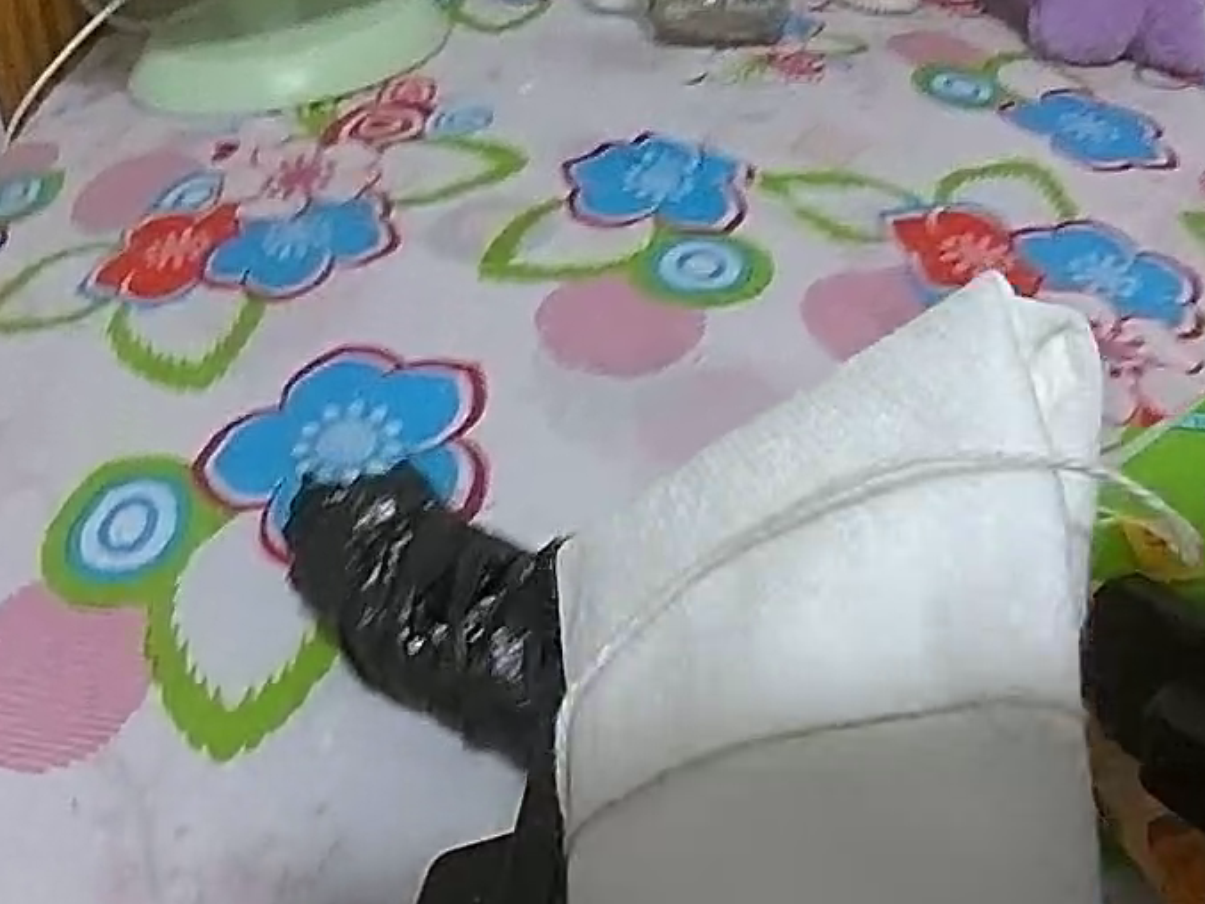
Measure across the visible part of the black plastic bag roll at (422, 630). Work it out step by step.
Actual size ≈ 4.2 cm
Endpoints: (387, 696), (479, 527)
Size in pixels = √((479 − 387)² + (696 − 527)²) = 192 px
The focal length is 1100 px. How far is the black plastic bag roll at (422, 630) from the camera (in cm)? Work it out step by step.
Depth = focal length × actual size ÷ size in pixels = 1100 × 4.2 ÷ 192 = 24.1 cm
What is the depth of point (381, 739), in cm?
23.0
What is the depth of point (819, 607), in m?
0.08
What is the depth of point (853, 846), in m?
0.07
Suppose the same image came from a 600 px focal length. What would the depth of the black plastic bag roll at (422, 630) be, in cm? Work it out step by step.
Depth = focal length × actual size ÷ size in pixels = 600 × 4.2 ÷ 192 = 13.1 cm
